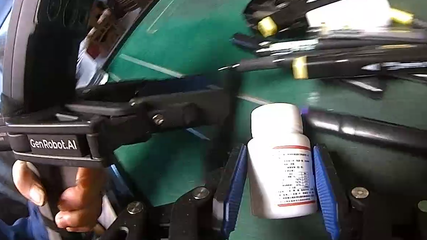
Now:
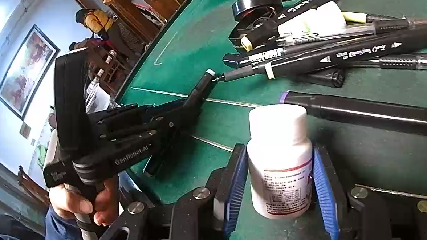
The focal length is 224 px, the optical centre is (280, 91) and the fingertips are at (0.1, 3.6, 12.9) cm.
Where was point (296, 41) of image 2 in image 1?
[331, 36]
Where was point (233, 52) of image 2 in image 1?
[245, 31]
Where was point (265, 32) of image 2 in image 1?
[292, 17]
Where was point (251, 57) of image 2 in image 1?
[273, 45]
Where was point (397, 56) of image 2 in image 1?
out of view
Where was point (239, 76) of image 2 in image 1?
[257, 67]
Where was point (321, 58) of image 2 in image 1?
[365, 64]
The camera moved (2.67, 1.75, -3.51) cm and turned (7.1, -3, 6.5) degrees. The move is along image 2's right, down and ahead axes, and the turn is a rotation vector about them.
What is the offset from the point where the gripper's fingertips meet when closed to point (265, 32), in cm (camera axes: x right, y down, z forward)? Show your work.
In image 1: (292, 17)
Lens distortion: small
With the camera's turn undone = (292, 17) rotated by (-7.1, 3, -6.5) degrees = (297, 45)
Disparity in x = 297 - 265 = 32 px
Pixels from centre = 297 - 280 = 17 px
Depth = (focal length * move right - pixels from centre * move ahead) / disparity = (224 * 2.67 - 17 * (-3.51)) / 32 = (598.08 - (-59.67)) / 32 = 657.75 / 32 = 20.6 cm
Right of the camera = (x - centre x) * depth / focal length = (265 - 280) * 20.6 / 224 = -1.4 cm
Down from the camera = (y - centre y) * depth / focal length = (32 - 91) * 20.6 / 224 = -5.4 cm
From the fingertips = (right, down, depth) - fingertips = (-1.4, -5.4, 20.6) - (0.1, 3.6, 12.9) = (-1.5, -9.0, 7.7) cm
Between the fingers? no
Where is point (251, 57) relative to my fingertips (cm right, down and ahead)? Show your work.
In image 1: (273, 45)
Lens distortion: small
With the camera's turn undone = (273, 45) rotated by (-7.1, 3, -6.5) degrees = (281, 74)
Disparity in x = 281 - 251 = 30 px
Pixels from centre = 281 - 280 = 1 px
Depth = (focal length * move right - pixels from centre * move ahead) / disparity = (224 * 2.67 - 1 * (-3.51)) / 30 = (598.08 - (-3.51)) / 30 = 601.59 / 30 = 20.1 cm
Right of the camera = (x - centre x) * depth / focal length = (251 - 280) * 20.1 / 224 = -2.6 cm
Down from the camera = (y - centre y) * depth / focal length = (57 - 91) * 20.1 / 224 = -3.1 cm
From the fingertips = (right, down, depth) - fingertips = (-2.6, -3.1, 20.1) - (0.1, 3.6, 12.9) = (-2.7, -6.7, 7.2) cm
Between the fingers? no
